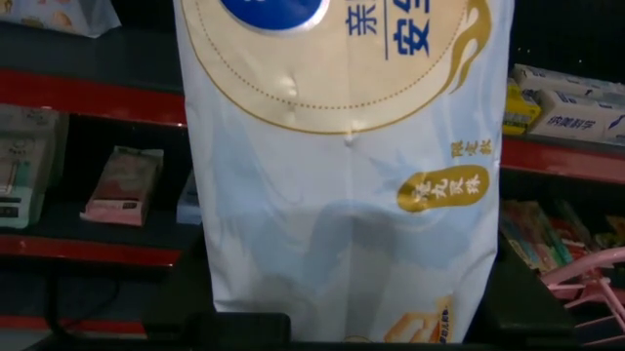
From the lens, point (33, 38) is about 16 in away.
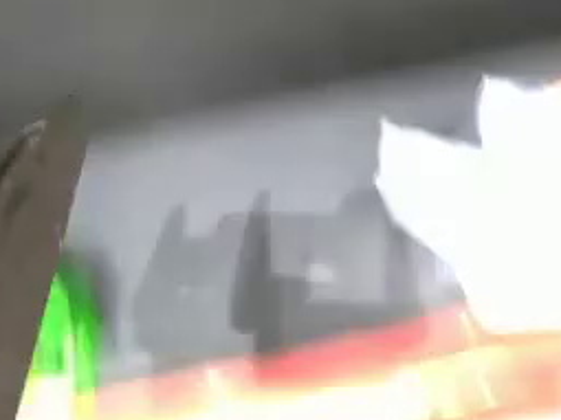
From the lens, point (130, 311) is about 15 in away.
